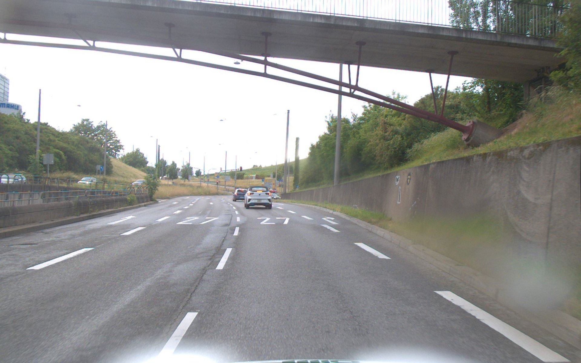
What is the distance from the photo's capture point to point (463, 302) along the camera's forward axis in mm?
6387

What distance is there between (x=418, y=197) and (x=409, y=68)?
632 centimetres

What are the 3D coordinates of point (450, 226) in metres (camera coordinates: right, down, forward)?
(4.22, 1.24, 13.26)

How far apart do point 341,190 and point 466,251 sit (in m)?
24.2

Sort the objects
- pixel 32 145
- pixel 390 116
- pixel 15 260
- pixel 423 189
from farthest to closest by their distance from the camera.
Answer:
pixel 32 145
pixel 390 116
pixel 423 189
pixel 15 260

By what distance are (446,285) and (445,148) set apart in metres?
16.2

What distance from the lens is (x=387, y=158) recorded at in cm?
2780

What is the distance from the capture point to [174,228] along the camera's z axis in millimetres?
17002

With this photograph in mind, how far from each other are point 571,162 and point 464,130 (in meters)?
11.7

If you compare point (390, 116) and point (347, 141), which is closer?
point (390, 116)

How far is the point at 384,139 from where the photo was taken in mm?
27759

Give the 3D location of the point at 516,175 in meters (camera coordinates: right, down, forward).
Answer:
(4.43, -0.06, 9.76)

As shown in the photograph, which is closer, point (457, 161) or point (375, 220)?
point (457, 161)

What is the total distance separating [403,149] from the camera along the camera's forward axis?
27662 mm

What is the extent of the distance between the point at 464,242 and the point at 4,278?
28.8 feet

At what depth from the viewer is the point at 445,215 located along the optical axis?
45.4ft

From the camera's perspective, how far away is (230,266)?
916cm

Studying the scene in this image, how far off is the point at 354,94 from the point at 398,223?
5729 millimetres

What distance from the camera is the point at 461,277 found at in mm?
8127

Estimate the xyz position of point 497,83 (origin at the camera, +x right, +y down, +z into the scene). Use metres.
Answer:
(9.21, -4.13, 22.31)

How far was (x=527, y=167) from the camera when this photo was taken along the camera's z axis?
939 cm

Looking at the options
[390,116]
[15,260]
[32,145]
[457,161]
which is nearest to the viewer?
[15,260]

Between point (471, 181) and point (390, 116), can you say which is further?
point (390, 116)
